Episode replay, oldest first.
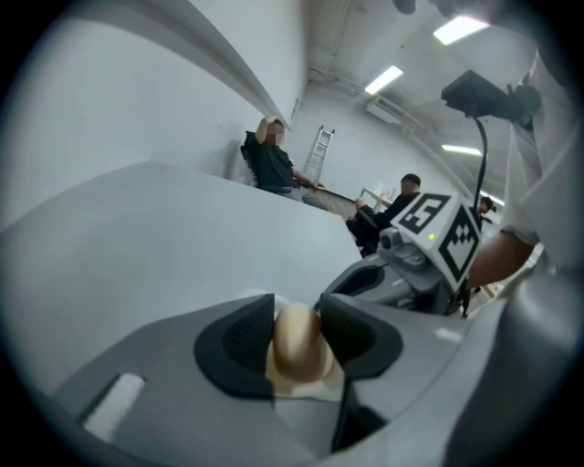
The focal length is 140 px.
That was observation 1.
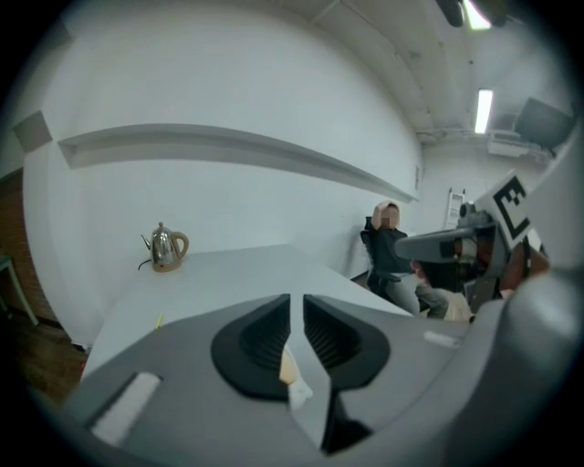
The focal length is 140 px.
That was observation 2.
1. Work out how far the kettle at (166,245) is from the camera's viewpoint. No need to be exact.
approximately 496 mm
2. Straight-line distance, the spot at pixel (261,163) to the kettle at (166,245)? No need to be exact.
approximately 676 mm
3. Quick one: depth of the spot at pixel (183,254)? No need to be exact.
approximately 567 mm
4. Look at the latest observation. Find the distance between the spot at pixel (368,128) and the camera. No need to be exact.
approximately 1062 mm
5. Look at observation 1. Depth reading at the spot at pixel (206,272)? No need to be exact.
approximately 178 mm
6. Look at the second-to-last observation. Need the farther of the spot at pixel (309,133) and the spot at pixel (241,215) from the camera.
the spot at pixel (309,133)
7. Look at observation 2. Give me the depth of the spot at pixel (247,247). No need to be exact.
approximately 867 mm
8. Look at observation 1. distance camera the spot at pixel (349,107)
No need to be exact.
approximately 2834 mm
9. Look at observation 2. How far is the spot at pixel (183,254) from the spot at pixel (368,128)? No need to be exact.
approximately 1745 mm
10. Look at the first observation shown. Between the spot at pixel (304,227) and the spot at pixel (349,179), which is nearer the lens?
the spot at pixel (304,227)
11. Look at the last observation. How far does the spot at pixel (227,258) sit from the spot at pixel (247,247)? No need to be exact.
approximately 182 mm
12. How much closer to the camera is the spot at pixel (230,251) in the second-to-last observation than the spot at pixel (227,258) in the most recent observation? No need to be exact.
474 mm
